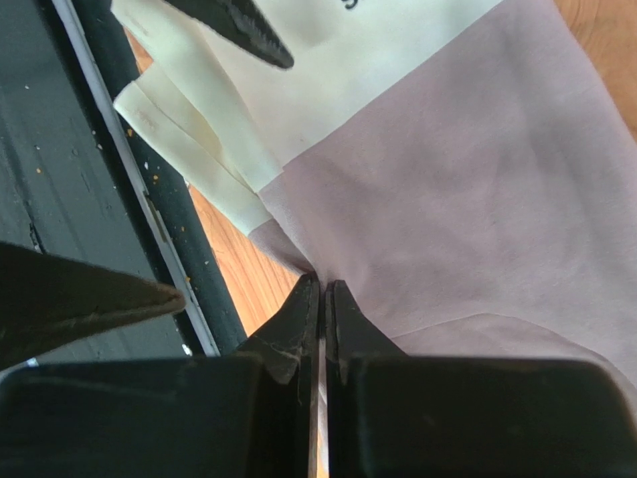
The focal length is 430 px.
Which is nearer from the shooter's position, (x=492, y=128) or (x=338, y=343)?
(x=338, y=343)

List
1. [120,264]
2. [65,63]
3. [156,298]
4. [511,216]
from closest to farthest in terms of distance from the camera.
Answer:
1. [156,298]
2. [511,216]
3. [65,63]
4. [120,264]

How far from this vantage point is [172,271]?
0.777 ft

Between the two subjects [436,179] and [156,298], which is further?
[436,179]

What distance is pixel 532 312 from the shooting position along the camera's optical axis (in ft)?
0.54

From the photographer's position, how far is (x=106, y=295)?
120mm

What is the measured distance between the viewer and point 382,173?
163mm

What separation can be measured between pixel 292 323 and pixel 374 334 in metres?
0.02

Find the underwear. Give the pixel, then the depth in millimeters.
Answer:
[500, 190], 154 millimeters

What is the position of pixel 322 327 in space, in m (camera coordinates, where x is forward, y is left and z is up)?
(0.106, -0.001, -0.021)

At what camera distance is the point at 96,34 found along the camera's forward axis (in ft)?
0.69

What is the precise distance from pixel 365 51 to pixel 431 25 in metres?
0.02

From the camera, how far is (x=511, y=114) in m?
0.14

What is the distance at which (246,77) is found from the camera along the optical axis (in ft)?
0.53

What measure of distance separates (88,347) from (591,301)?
263mm

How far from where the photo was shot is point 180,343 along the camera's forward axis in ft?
0.77

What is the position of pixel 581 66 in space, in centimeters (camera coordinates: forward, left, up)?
(13.3, -8.3, 5.4)

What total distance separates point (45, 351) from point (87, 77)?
161 millimetres
